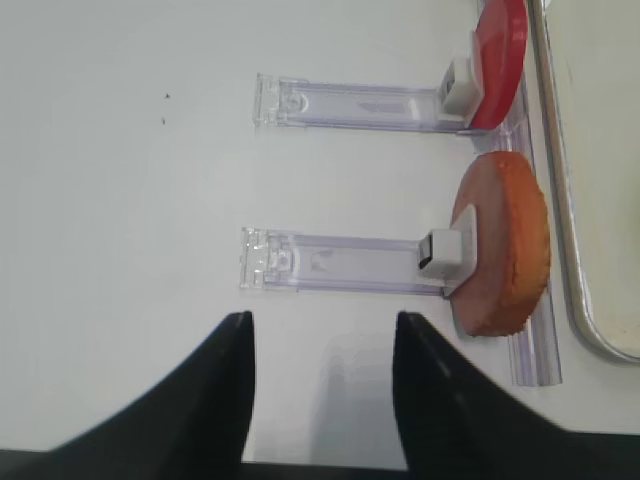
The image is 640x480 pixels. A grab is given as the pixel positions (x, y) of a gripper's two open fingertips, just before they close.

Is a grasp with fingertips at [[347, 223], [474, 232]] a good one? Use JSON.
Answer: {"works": false, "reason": "finger_hits_object"}

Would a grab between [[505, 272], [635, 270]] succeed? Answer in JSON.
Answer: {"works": false, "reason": "finger_hits_object"}

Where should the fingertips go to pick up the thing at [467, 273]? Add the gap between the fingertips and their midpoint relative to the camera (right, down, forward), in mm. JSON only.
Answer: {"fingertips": [[447, 222], [552, 226]], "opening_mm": 52, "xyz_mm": [88, 3, 243]}

